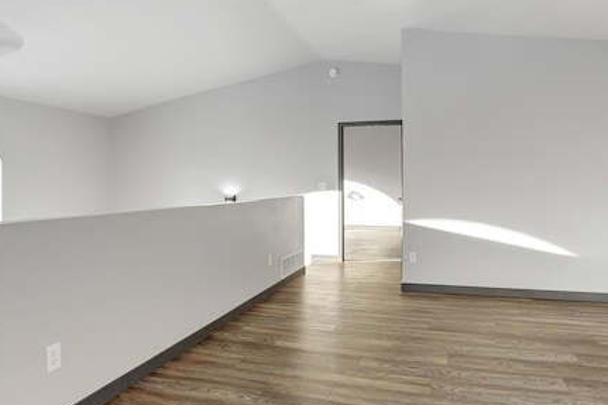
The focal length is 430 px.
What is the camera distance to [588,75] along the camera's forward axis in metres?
4.26

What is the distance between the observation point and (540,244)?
4.46 m

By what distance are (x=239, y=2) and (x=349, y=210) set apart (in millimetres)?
7543

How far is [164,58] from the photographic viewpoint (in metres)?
5.20

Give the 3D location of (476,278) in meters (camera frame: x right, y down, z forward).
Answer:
(1.81, 0.79, 4.64)

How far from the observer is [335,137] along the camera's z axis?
6.41 metres

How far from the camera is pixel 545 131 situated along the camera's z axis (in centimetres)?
438

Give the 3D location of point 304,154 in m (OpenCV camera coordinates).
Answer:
(-0.01, -0.75, 6.56)

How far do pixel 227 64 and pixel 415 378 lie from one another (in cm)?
474

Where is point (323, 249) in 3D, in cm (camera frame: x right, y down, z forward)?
(29, 70, 662)

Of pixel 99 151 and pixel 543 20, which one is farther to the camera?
pixel 99 151

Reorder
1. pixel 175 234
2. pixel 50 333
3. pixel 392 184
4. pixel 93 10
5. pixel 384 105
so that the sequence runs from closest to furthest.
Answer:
1. pixel 50 333
2. pixel 175 234
3. pixel 93 10
4. pixel 384 105
5. pixel 392 184

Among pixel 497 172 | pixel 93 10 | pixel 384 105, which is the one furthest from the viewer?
pixel 384 105

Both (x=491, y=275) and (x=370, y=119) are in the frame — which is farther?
(x=370, y=119)

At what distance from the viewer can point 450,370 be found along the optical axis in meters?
2.78

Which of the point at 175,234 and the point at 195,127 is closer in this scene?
the point at 175,234

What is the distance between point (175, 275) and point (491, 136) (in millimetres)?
3455

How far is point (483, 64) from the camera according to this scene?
4.51 metres

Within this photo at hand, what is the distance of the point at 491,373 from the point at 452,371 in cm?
24

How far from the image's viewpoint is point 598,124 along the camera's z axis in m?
4.26

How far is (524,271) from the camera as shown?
4523mm

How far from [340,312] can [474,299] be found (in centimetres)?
149

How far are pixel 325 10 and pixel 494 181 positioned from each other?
2491mm
